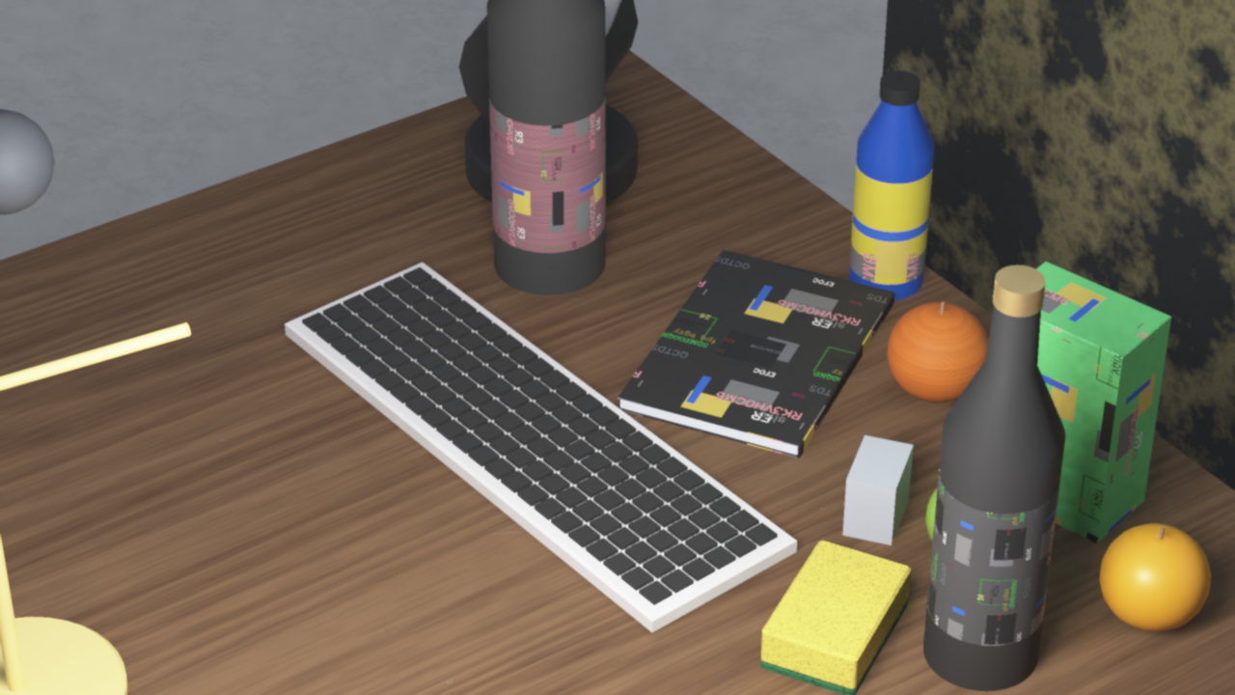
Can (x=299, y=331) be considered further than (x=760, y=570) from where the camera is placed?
Yes

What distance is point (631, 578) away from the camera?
1894mm

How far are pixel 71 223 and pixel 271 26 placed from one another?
22.36 inches

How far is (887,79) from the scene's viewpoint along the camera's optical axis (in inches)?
82.73

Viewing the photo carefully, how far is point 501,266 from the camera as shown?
7.209ft

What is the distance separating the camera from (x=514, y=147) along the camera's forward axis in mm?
2115

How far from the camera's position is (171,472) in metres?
2.011

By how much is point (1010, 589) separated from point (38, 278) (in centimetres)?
84.7

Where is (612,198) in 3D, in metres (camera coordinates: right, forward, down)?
(-0.004, 2.286, -0.121)

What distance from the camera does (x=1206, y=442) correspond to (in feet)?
8.281

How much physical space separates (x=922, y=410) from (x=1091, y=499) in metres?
0.181

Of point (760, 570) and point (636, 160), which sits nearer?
point (760, 570)

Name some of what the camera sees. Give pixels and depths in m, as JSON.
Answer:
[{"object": "keyboard", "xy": [542, 445], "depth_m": 2.010}, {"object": "sponge", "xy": [836, 618], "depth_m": 1.837}]

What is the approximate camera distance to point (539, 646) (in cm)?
186.5

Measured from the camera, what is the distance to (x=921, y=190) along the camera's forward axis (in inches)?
83.95

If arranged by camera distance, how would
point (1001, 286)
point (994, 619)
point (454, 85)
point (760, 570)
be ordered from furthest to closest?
point (454, 85) > point (760, 570) > point (994, 619) > point (1001, 286)

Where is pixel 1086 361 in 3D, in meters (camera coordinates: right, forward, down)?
(0.313, 1.876, 0.009)

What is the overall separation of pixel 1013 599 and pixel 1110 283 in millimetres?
829
